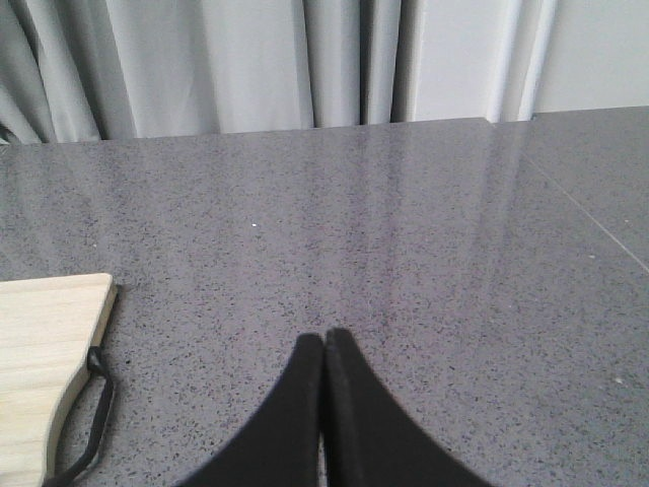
Input: Tell me whether the black handle near (95, 364) sits left of the fingers. Reply YES or NO.
Output: YES
Input: how far forward must the claw go to be level with the black handle near (95, 364)
Roughly is fine.
Output: 19 cm
